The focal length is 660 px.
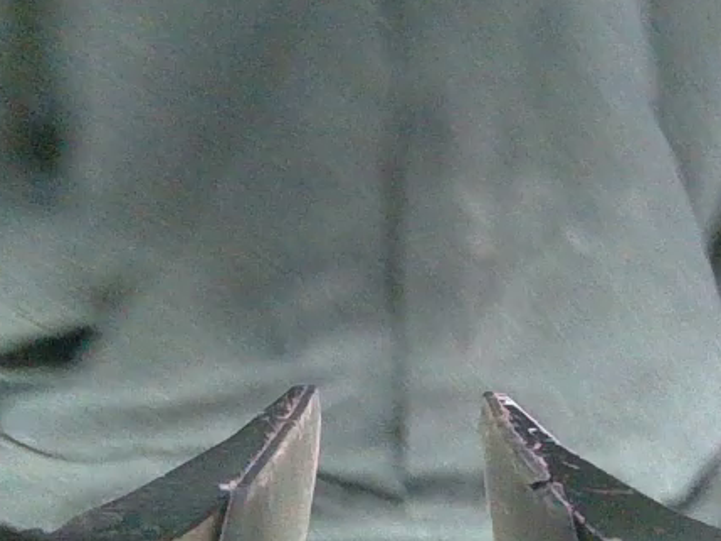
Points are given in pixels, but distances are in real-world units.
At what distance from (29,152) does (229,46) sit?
0.046 m

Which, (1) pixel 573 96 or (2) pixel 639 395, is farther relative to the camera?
(2) pixel 639 395

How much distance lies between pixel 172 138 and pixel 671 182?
0.106m

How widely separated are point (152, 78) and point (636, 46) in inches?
4.03

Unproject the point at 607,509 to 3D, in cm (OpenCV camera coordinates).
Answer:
(3.0, 2.9, 7.5)

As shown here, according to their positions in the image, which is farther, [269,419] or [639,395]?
[639,395]

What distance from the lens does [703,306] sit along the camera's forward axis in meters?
0.150

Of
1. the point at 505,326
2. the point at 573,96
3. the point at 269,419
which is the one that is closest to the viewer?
the point at 269,419

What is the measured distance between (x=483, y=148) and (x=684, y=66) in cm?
5.0

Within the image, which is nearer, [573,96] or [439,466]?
[573,96]

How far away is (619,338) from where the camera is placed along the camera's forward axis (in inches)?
6.17

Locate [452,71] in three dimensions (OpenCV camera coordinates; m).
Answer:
(0.020, -0.042, 0.140)

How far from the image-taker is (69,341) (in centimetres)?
14.2

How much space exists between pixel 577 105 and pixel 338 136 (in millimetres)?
51

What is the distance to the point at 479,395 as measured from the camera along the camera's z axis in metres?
0.172

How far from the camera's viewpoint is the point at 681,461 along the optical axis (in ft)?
0.598

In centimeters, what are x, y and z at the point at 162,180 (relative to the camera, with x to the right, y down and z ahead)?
(-4.0, -1.8, 13.7)

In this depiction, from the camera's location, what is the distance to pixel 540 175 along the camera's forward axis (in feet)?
0.463

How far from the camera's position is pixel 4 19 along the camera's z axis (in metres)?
0.130

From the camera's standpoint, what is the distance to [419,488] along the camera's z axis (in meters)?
0.189

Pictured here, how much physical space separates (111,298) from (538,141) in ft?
0.315

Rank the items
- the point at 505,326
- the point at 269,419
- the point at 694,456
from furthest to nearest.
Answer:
the point at 694,456 → the point at 505,326 → the point at 269,419

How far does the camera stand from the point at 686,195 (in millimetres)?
143
